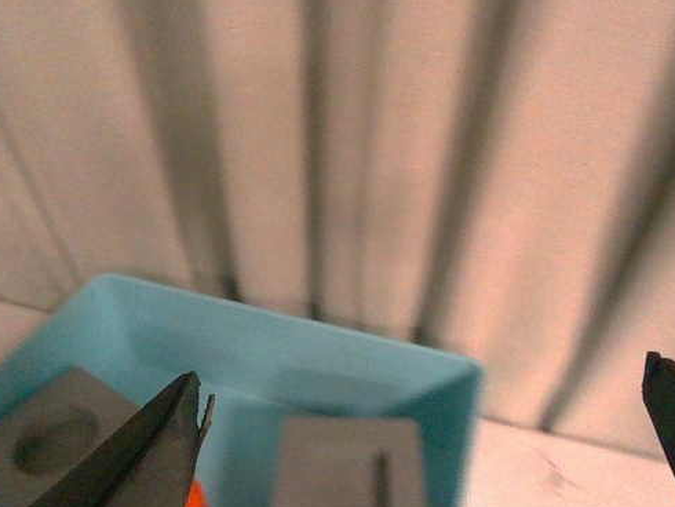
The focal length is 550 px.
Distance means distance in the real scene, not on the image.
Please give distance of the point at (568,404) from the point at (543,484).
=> ~63mm
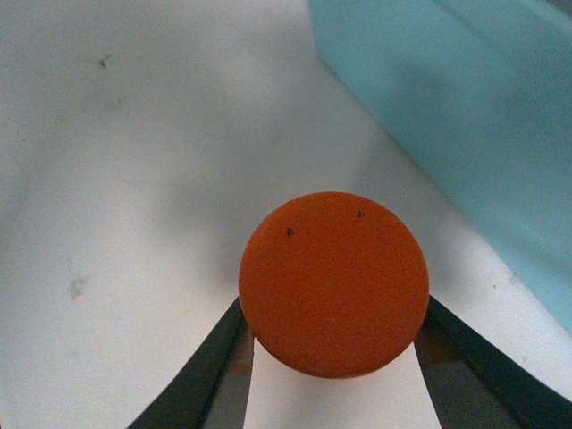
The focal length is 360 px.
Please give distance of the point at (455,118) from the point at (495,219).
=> ~50mm
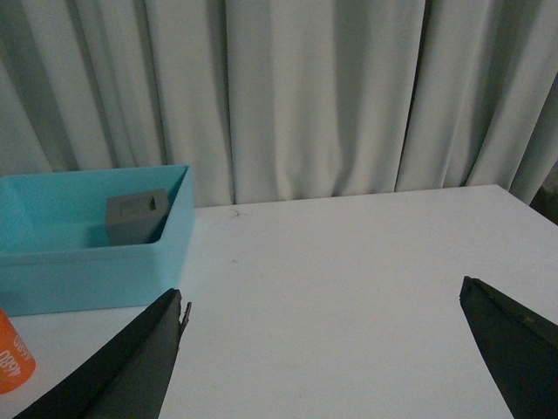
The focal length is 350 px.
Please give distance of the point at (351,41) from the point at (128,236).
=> ~455mm
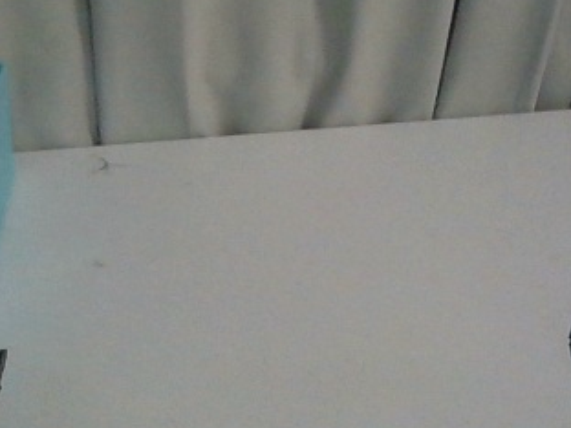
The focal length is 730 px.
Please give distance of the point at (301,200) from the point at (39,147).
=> ~250mm
